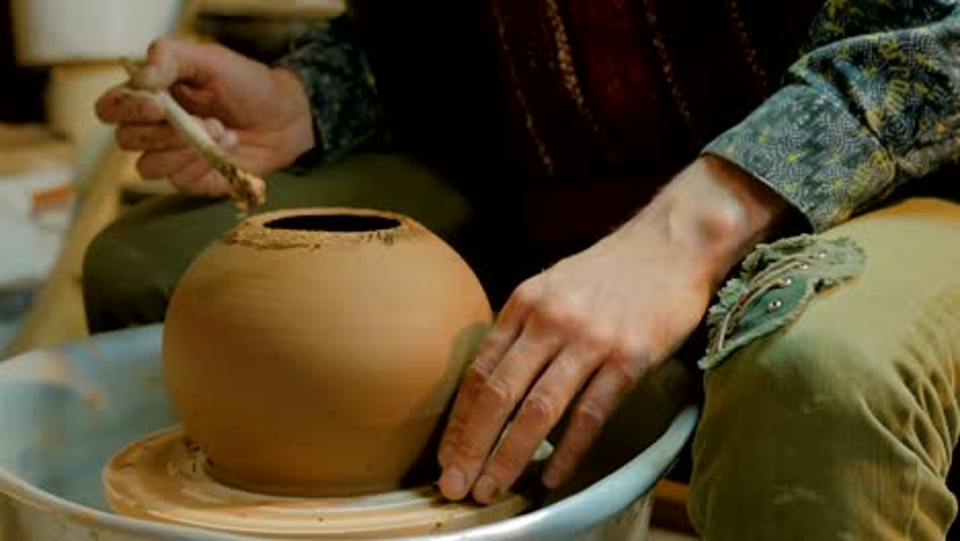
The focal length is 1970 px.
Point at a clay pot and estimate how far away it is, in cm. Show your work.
Location: (318, 349)
Endpoints: (179, 414), (474, 275)
Span in pixels = √((474 - 179)² + (414 - 275)²) = 326 px
True span ≈ 16.2 cm
Distance = focal length · true span / span in pixels = 1970 · 16.2 / 326 = 97.9 cm
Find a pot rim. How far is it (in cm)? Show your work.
Location: (321, 236)
Endpoints: (222, 238), (423, 226)
Span in pixels = √((423 - 222)² + (238 - 226)²) = 201 px
True span ≈ 10.2 cm
Distance = focal length · true span / span in pixels = 1970 · 10.2 / 201 = 100.0 cm
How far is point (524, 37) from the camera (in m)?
1.221
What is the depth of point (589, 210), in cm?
126.8
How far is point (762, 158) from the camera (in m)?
0.992
